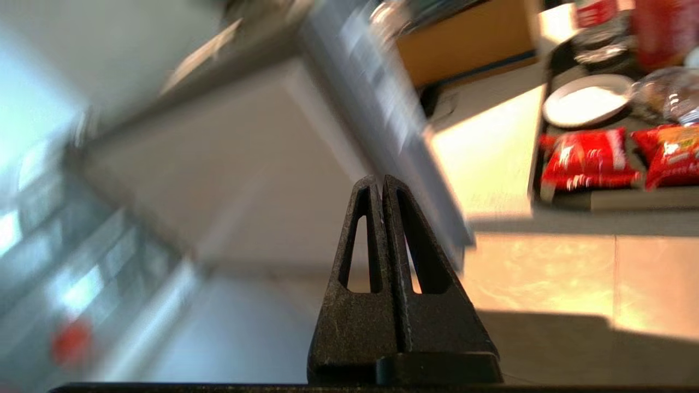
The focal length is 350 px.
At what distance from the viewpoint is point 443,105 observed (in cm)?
71.1

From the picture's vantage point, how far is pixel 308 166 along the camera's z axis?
0.404m

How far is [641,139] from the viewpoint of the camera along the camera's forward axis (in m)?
0.398

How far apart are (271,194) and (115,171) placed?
303mm

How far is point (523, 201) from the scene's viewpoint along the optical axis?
489 millimetres

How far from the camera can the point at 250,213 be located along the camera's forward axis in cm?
52.2

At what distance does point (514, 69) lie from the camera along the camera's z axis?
2.219 feet

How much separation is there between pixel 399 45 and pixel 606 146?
45.2 cm

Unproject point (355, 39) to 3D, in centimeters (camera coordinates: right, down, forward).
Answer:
(0.5, -16.0, 35.7)

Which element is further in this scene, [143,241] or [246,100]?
[143,241]

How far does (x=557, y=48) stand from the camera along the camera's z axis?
634 mm

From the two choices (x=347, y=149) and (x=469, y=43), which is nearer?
(x=347, y=149)

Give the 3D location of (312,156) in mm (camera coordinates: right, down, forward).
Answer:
(-43, -44, 390)

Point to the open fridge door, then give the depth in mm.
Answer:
(383, 108), 391 mm

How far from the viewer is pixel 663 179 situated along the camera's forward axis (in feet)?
1.205

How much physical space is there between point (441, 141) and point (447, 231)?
0.229 meters

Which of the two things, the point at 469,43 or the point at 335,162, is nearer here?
the point at 335,162

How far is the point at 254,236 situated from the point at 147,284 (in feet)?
1.383
